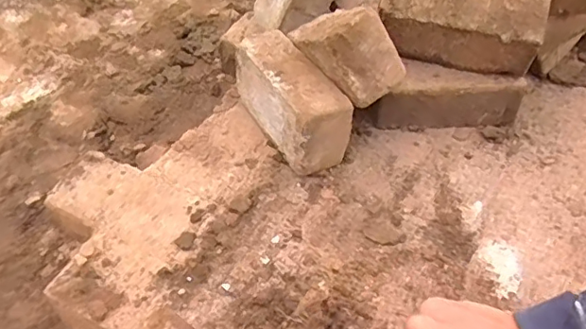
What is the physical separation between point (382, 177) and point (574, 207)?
25.8cm

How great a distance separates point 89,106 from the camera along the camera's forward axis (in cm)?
100.0

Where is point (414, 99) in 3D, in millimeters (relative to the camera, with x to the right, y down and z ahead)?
(173, -92, 789)

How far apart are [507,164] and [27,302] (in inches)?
26.77

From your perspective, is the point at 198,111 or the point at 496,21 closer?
the point at 496,21

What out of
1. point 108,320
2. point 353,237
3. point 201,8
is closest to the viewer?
point 108,320

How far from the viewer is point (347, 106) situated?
71.7 centimetres

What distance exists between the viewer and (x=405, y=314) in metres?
0.630

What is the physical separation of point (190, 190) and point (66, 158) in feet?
0.958

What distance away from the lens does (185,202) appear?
2.430 ft

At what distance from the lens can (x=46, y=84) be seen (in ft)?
3.416

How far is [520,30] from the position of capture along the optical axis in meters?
0.696

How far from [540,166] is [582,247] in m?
0.140

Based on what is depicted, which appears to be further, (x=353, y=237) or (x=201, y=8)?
(x=201, y=8)

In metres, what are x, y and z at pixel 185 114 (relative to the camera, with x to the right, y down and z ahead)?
(-0.190, -0.088, 0.976)

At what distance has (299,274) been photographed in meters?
0.660

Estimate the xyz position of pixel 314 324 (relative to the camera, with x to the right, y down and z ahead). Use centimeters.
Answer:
(2.3, 17.1, 59.1)

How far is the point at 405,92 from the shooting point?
780mm

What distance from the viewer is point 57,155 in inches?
36.32

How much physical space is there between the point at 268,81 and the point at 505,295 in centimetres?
39.8

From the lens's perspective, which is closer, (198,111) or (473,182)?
(473,182)

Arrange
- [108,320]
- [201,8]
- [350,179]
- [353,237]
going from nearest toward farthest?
[108,320] → [353,237] → [350,179] → [201,8]

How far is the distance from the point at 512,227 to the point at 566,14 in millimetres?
303
